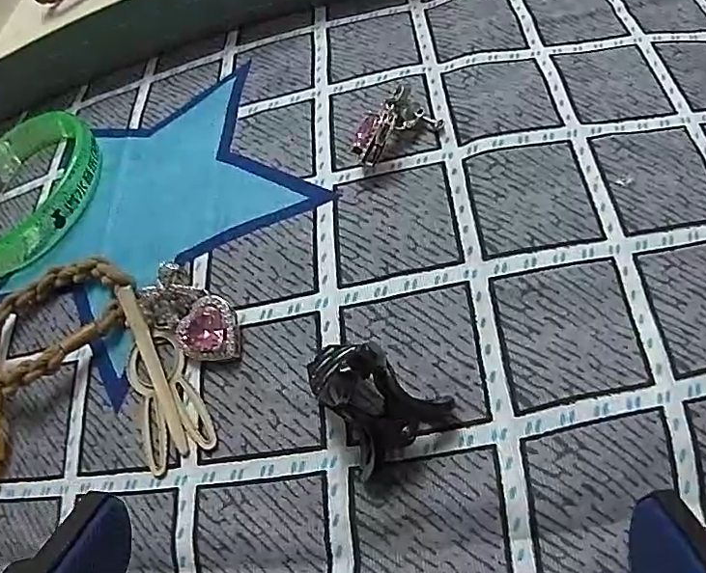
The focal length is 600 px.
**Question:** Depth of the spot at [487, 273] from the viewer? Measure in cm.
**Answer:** 15.0

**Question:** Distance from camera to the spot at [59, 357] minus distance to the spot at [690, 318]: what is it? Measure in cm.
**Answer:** 2.9

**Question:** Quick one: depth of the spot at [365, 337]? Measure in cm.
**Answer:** 14.9

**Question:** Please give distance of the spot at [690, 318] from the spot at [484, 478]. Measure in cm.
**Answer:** 6.5

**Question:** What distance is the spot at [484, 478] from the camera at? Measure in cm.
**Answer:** 12.3

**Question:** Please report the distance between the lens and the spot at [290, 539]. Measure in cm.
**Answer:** 12.6

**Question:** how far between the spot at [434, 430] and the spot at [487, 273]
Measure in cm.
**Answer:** 4.4

